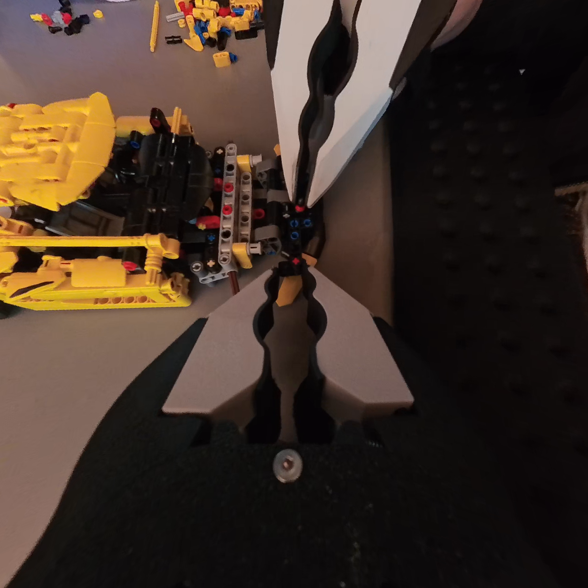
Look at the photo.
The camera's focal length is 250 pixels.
So which is further, pixel (378, 186) or pixel (269, 363)? Answer: Pixel (378, 186) is further.
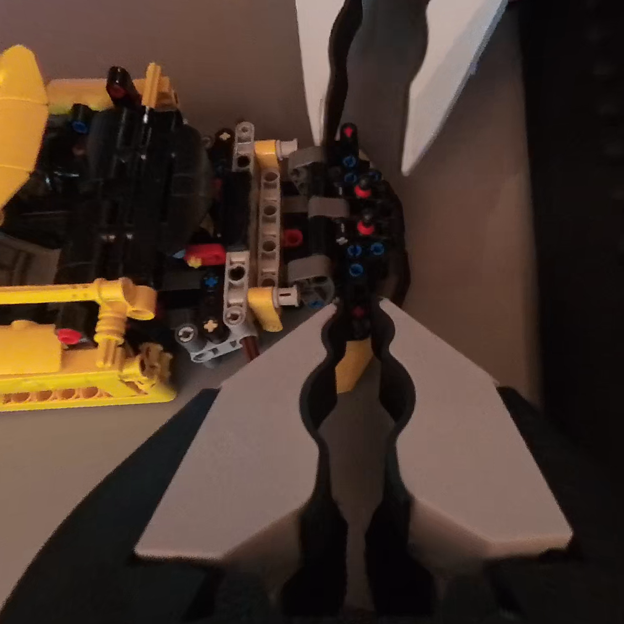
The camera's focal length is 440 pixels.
So which is further, pixel (403, 609) or pixel (163, 177)? Answer: Pixel (163, 177) is further.
